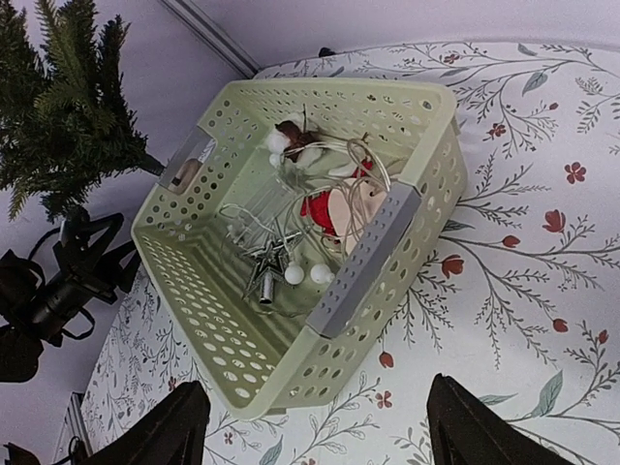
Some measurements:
Query: From where this photo was taken, how far away is the point at (x=383, y=329) (centimeters)?
Result: 21.1 centimetres
Query: Out of the point at (x=72, y=385) and the point at (x=474, y=317), which is closer in?
Result: the point at (x=474, y=317)
Query: What is the distance between the camera and the point at (x=299, y=212) (centimeters)?
Result: 30.5 centimetres
Query: Say which is more distant from the camera: the point at (x=239, y=328) or the point at (x=418, y=301).
Result: the point at (x=239, y=328)
Query: depth of the point at (x=351, y=382)
Use centimeters.
Result: 20.7 centimetres
Query: how far is it the point at (x=383, y=329) to the point at (x=418, y=301)
Use centimeters.
Result: 3.1 centimetres
